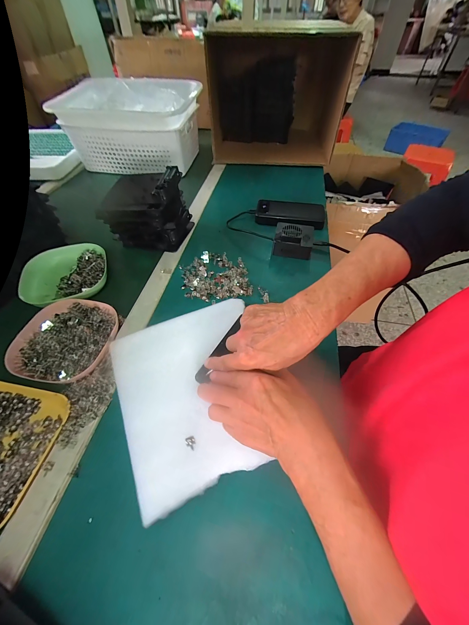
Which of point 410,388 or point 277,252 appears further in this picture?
point 277,252

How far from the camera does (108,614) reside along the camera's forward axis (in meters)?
0.21

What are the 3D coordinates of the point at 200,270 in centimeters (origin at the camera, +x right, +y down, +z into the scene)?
(-6.5, -8.1, 46.2)

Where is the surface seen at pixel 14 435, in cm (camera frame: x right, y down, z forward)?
(-27.0, 15.1, 29.5)

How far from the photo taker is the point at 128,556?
22.9 cm

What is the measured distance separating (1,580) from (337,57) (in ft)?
4.03

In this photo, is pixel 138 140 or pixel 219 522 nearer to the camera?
pixel 219 522

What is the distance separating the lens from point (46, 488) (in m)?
0.26

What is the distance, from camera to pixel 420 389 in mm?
210

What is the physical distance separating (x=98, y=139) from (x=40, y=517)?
811 mm

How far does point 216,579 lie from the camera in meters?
0.22

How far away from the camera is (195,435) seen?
0.28m

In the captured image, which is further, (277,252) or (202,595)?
(277,252)

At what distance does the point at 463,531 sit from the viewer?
0.526 ft

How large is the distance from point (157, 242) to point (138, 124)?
36.6cm

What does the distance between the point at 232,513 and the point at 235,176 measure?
76.9 centimetres

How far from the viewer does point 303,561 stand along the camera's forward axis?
227 millimetres

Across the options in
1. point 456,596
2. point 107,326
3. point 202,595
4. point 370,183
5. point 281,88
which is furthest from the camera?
point 370,183

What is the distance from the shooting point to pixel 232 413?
25.0cm

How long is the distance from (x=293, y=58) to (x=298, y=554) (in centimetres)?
112.7

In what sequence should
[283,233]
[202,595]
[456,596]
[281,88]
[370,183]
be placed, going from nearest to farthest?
[456,596], [202,595], [283,233], [281,88], [370,183]

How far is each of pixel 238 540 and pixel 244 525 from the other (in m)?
0.01

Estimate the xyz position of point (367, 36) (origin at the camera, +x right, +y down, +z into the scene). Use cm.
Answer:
(83.7, -173.3, 150.7)
